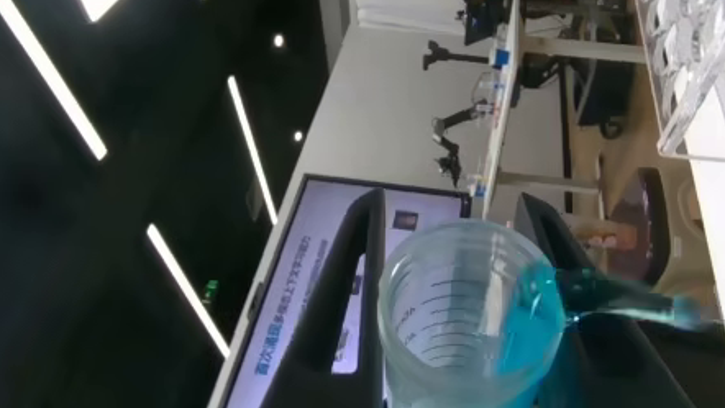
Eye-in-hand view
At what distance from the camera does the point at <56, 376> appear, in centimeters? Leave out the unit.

337.6

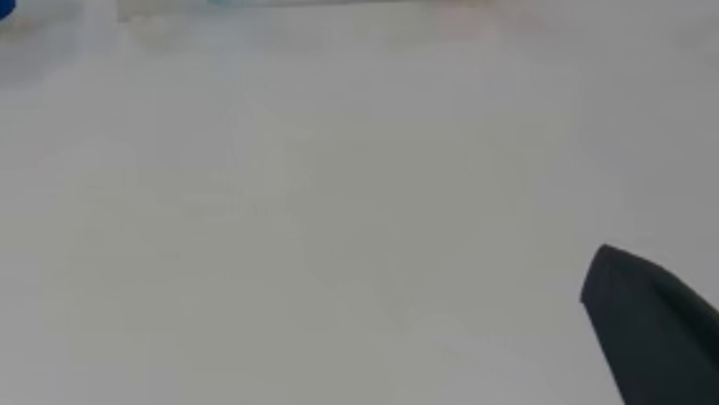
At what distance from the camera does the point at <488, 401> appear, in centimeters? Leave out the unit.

28.8

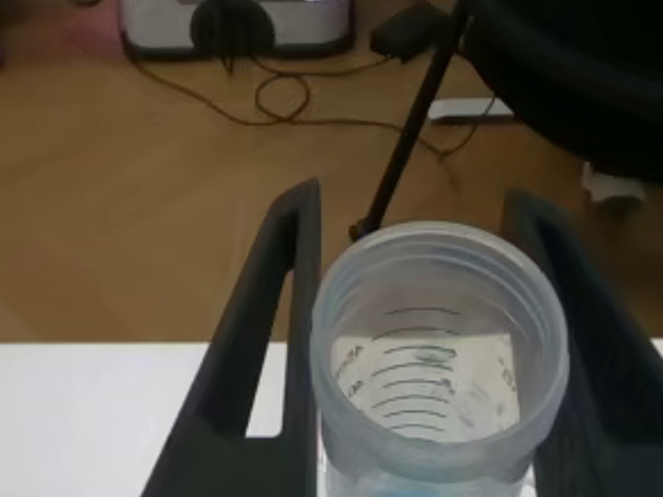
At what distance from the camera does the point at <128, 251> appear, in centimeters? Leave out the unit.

138.5

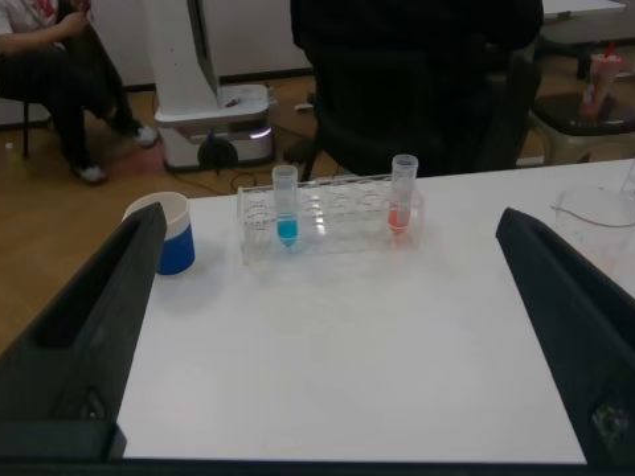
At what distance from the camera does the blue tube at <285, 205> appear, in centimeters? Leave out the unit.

52.7

